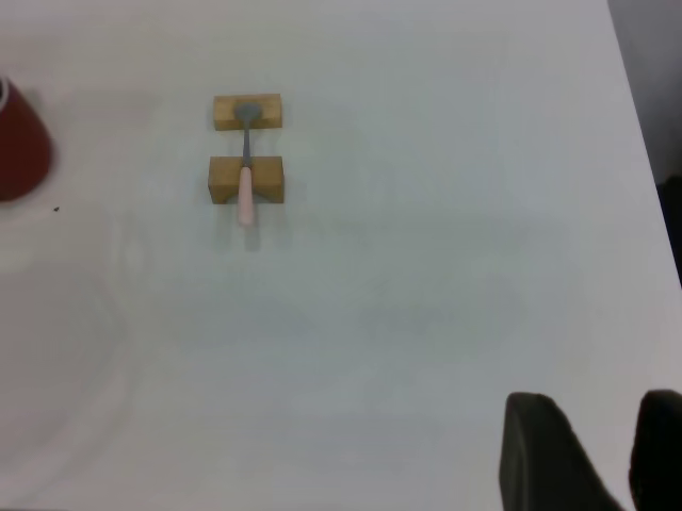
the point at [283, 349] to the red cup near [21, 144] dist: 26 cm
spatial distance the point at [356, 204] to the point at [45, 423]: 29 cm
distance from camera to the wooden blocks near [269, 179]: 54 cm
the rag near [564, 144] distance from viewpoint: Not visible
